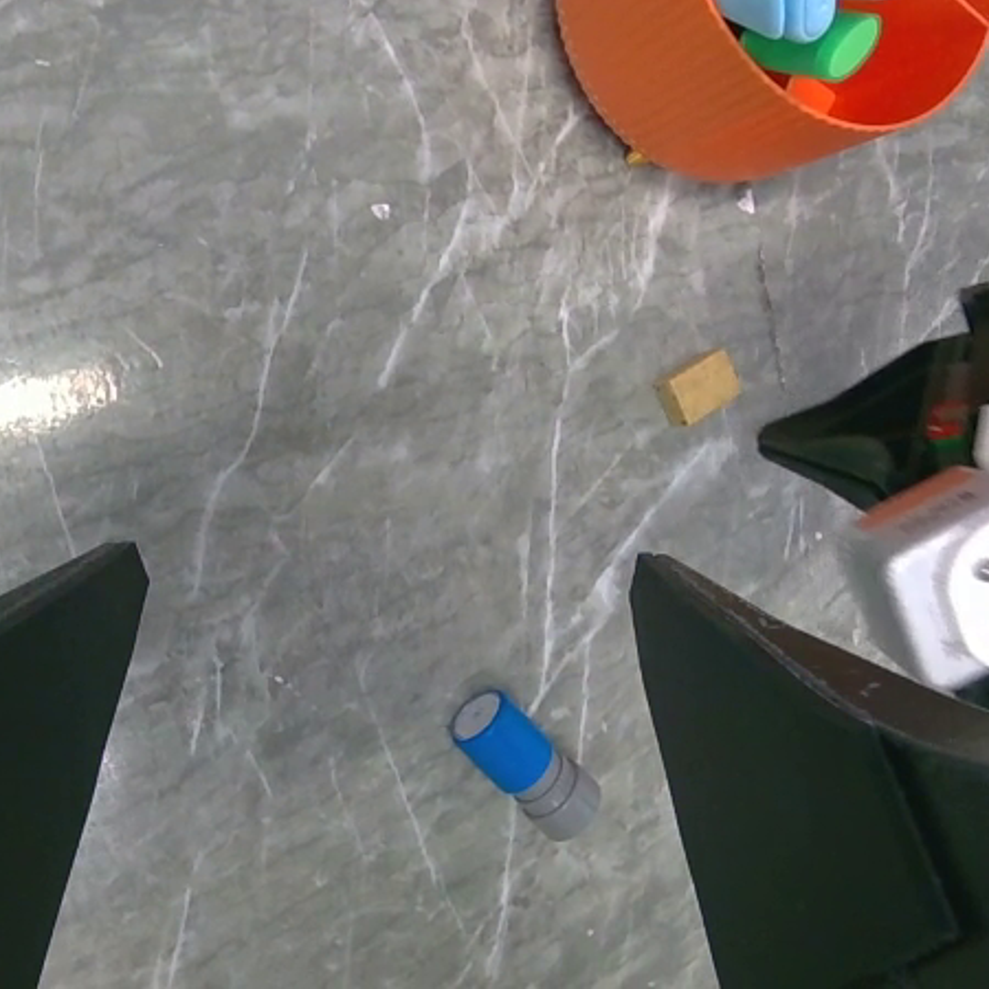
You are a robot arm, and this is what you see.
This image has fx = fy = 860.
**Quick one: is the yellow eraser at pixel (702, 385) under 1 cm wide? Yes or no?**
no

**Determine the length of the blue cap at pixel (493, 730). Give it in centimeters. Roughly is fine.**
around 4 cm

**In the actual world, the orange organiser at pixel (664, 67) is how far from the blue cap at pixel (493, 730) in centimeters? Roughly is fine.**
around 24 cm

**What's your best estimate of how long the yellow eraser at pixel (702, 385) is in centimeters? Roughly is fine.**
around 4 cm

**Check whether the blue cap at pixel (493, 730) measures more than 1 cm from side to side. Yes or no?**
yes

